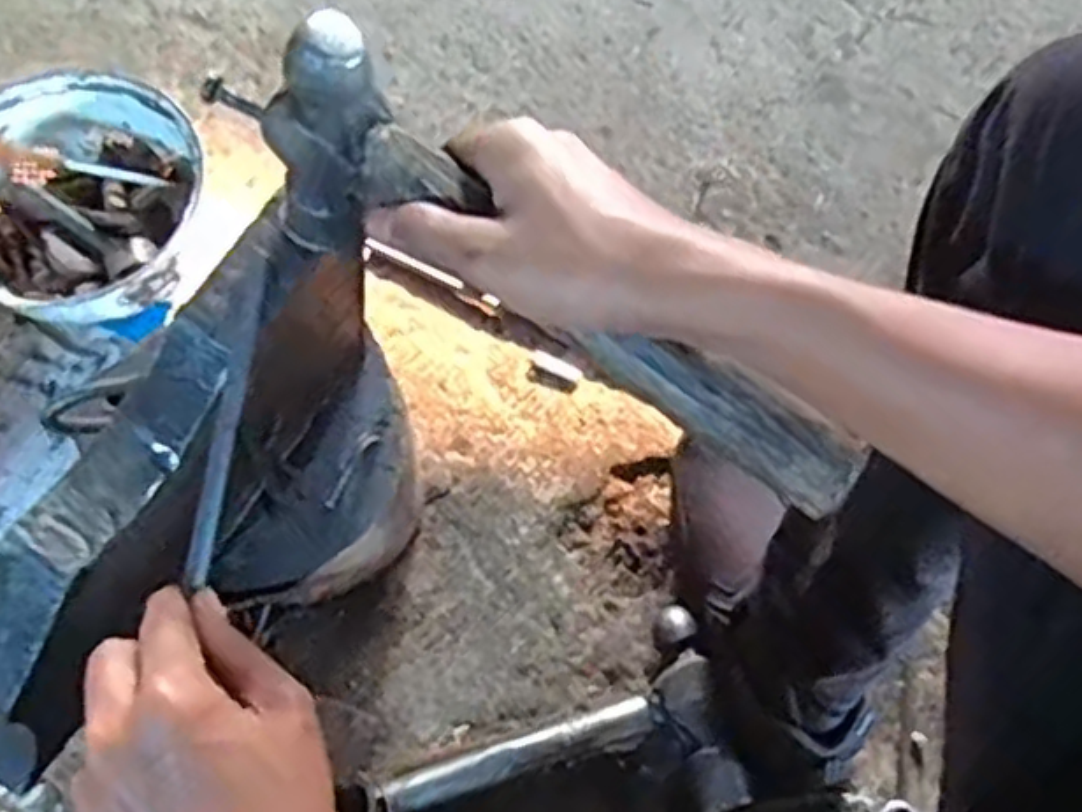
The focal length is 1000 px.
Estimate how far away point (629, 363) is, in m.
0.38
